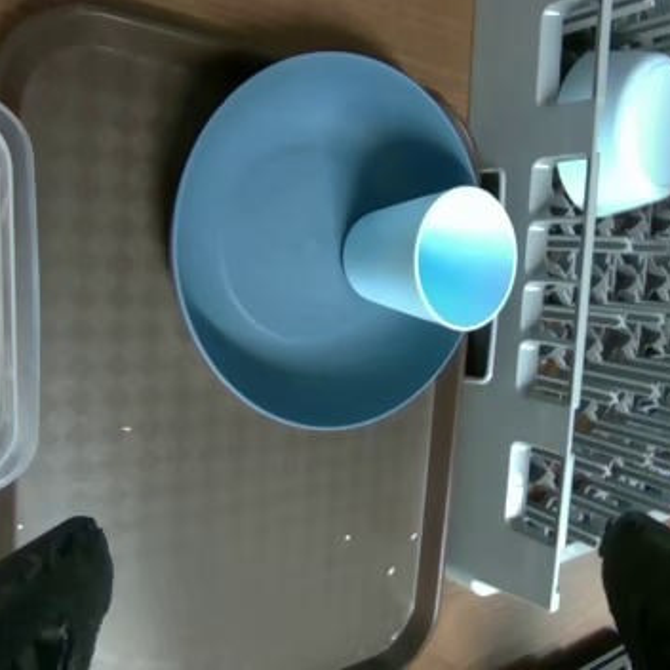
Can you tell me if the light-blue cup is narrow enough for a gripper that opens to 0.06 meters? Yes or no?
No.

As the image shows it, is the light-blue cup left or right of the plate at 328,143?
right

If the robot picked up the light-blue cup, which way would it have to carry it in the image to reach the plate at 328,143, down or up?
up

